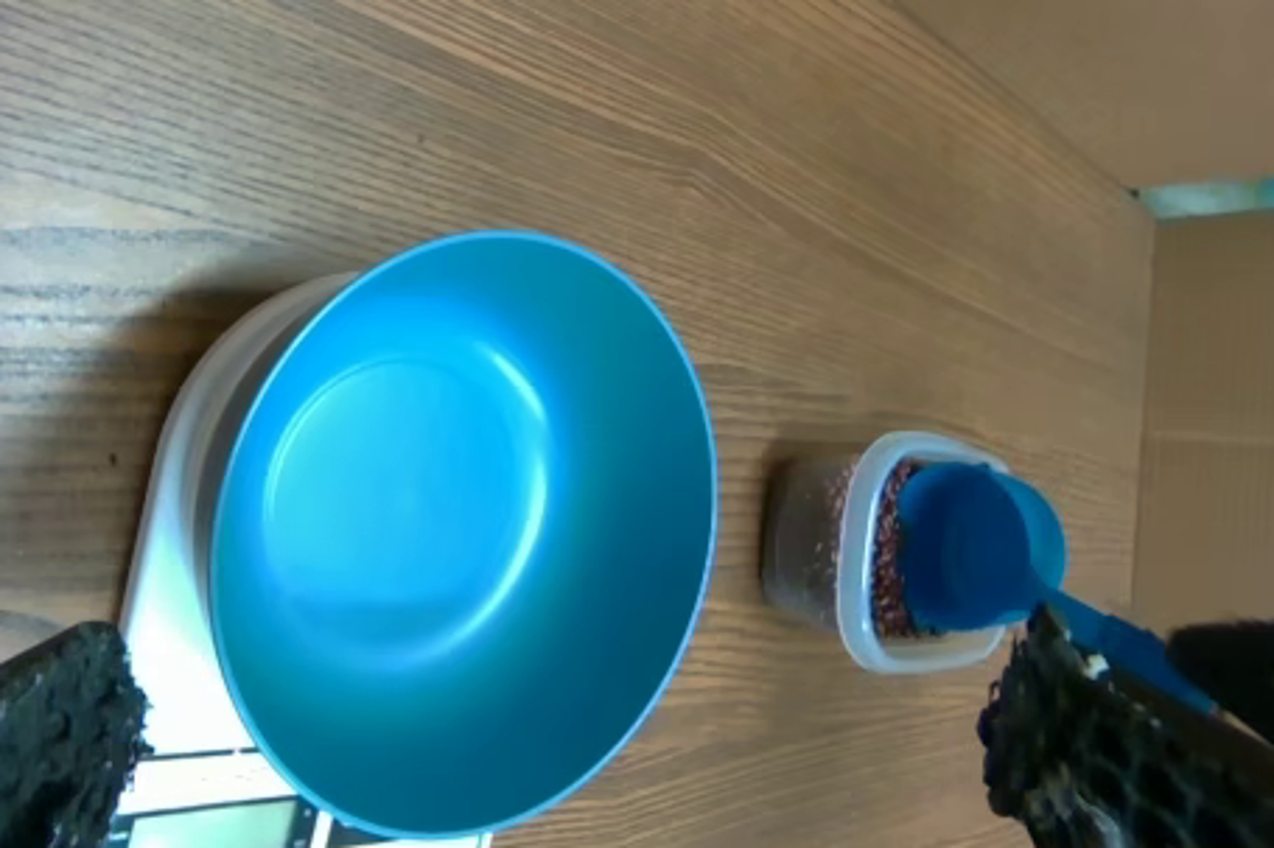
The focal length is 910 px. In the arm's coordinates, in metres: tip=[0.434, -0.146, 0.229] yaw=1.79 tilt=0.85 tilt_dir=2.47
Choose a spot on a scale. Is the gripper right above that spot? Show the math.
Scale: at (211, 804)
Where the gripper would land: (62, 480)
Offset right in the picture ≈ 0.040 m
Offset up in the picture ≈ -0.101 m
Picture right, in the arm's axes = (cos(yaw), sin(yaw)) = (cos(1.79), sin(1.79)) = (-0.217, 0.976)
Picture up, in the arm's axes = (-sin(yaw), cos(yaw)) = (-0.976, -0.217)
Move = offset right * picture right + offset up * picture up = 0.040 * (-0.217, 0.976) + (-0.101) * (-0.976, -0.217) = (0.090, 0.061) m
New position = tip + move = (0.434, -0.146) + (0.090, 0.061) = (0.524, -0.085) m
Length of the move = sqrt(0.090^2 + 0.061^2) = 0.109 m
Lined up (within 0.02 m)? 0.109 >= 0.02, so no
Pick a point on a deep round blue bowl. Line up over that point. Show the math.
Deep round blue bowl: at (466, 510)
Where the gripper would land: (62, 480)
Offset right in the picture ≈ 0.116 m
Offset up in the picture ≈ -0.013 m
Picture right, in the arm's axes = (cos(yaw), sin(yaw)) = (cos(1.79), sin(1.79)) = (-0.217, 0.976)
Picture up, in the arm's axes = (-sin(yaw), cos(yaw)) = (-0.976, -0.217)
Move = offset right * picture right + offset up * picture up = 0.116 * (-0.217, 0.976) + (-0.013) * (-0.976, -0.217) = (-0.012, 0.116) m
New position = tip + move = (0.434, -0.146) + (-0.012, 0.116) = (0.422, -0.030) m
Length of the move = sqrt((-0.012)^2 + 0.116^2) = 0.117 m
Lined up already (within 0.02 m)? 0.117 >= 0.02, so no
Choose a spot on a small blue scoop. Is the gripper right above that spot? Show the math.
Small blue scoop: at (984, 566)
Where the gripper would land: (62, 480)
Offset right in the picture ≈ 0.373 m
Offset up in the picture ≈ -0.054 m
Picture right, in the arm's axes = (cos(yaw), sin(yaw)) = (cos(1.79), sin(1.79)) = (-0.217, 0.976)
Picture up, in the arm's axes = (-sin(yaw), cos(yaw)) = (-0.976, -0.217)
Move = offset right * picture right + offset up * picture up = 0.373 * (-0.217, 0.976) + (-0.054) * (-0.976, -0.217) = (-0.028, 0.376) m
New position = tip + move = (0.434, -0.146) + (-0.028, 0.376) = (0.406, 0.230) m
Length of the move = sqrt((-0.028)^2 + 0.376^2) = 0.377 m
Lined up (within 0.02 m)? 0.377 >= 0.02, so no
